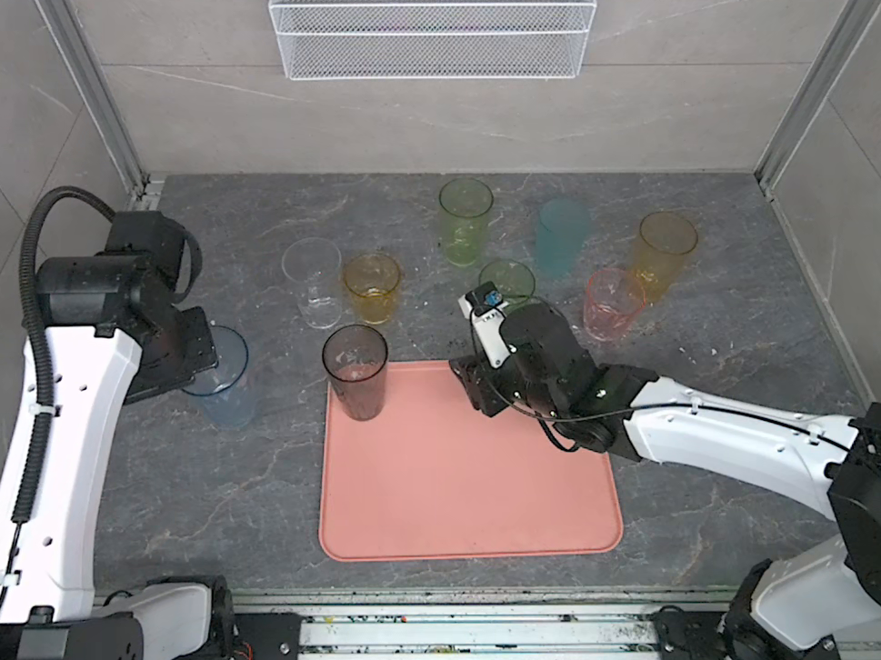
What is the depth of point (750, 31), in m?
1.05
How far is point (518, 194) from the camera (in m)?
1.21
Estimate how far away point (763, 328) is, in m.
1.04
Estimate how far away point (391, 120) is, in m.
1.18
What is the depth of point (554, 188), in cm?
122.6
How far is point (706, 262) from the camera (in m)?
1.12
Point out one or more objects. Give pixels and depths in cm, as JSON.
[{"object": "green tall glass", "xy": [465, 211], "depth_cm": 100.0}, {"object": "dark grey tall glass", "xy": [349, 350], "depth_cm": 84.1}, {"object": "clear short glass", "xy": [312, 265], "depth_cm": 110.7}, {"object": "pink short glass", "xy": [612, 305], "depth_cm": 103.3}, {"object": "white wire mesh basket", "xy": [419, 34], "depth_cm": 90.3}, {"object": "yellow short glass", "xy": [373, 286], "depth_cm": 107.9}]
